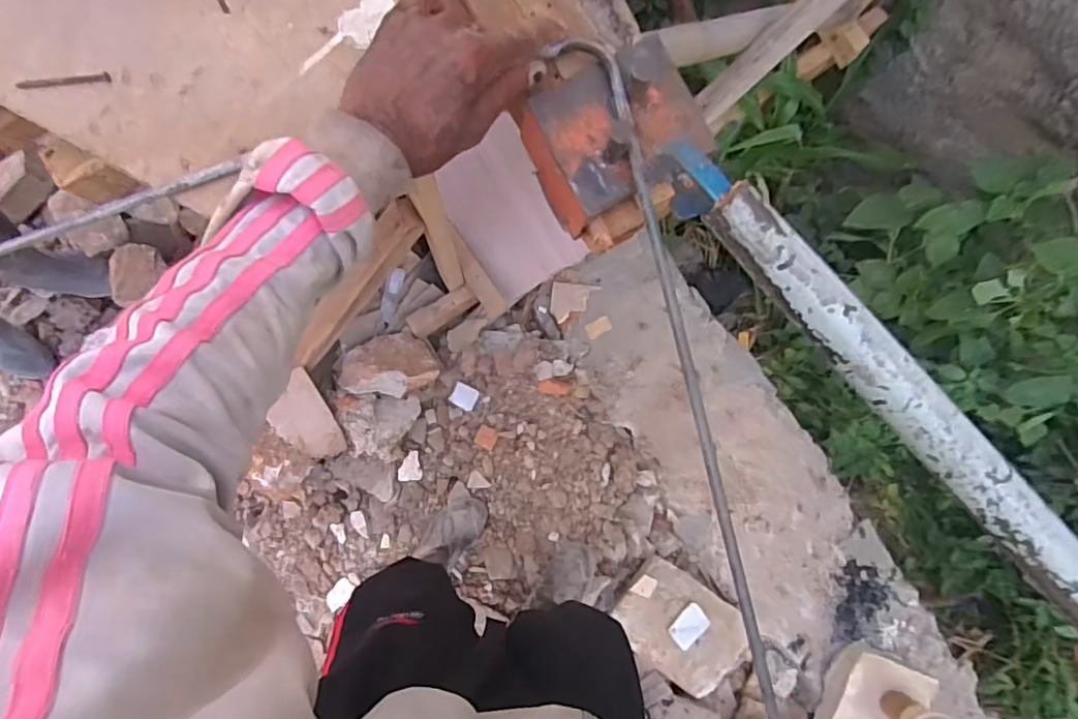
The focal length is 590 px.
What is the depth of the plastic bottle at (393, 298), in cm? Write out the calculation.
Edges: (404, 269), (382, 327)
Actual size: about 14.2 cm
Size in the image = sqrt((404 - 382)^2 + (327 - 269)^2) = 62 px
Depth = focal length * actual size / size in the image = 590 * 14.2 / 62 = 135.1 cm
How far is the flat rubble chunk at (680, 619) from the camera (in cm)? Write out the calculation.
Edges: (633, 578), (747, 661)
Actual size: about 30.5 cm
Size in the image = sqrt((747 - 633)^2 + (661 - 578)^2) = 141 px
Depth = focal length * actual size / size in the image = 590 * 30.5 / 141 = 127.6 cm
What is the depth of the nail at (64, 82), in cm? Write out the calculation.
Edges: (15, 85), (112, 77)
Actual size: about 7.0 cm
Size in the image = sqrt((112 - 15)^2 + (85 - 77)^2) = 97 px
Depth = focal length * actual size / size in the image = 590 * 7.0 / 97 = 42.6 cm
